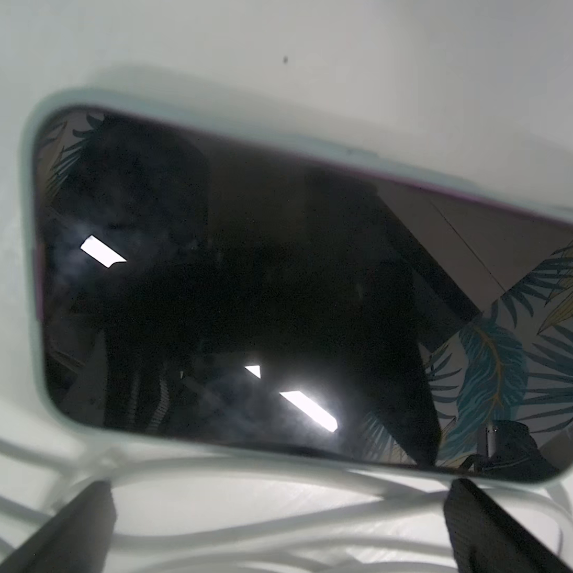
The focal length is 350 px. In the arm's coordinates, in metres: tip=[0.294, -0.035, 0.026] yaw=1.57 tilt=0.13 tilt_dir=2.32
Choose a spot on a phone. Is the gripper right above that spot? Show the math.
Phone: pixel (291, 294)
Going straight down, the gripper lands at: (276, 468)
Gap right in the image ~ 0.004 m
Gap up in the image ~ 0.052 m
Image right, in the arm's axes = (cos(yaw), sin(yaw)) = (cos(1.57), sin(1.57)) = (0.001, 1.000)
Image up, in the arm's axes = (-sin(yaw), cos(yaw)) = (-1.000, 0.001)
Move = gap right * image right + gap up * image up = 0.004 * (0.001, 1.000) + 0.052 * (-1.000, 0.001) = (-0.052, 0.004) m
Goal = tip + move = (0.294, -0.035) + (-0.052, 0.004) = (0.242, -0.031) m
Length of the move = sqrt((-0.052)**2 + 0.004**2) = 0.052 m
Lined up (within 0.02 m)? 0.052 >= 0.02, so no
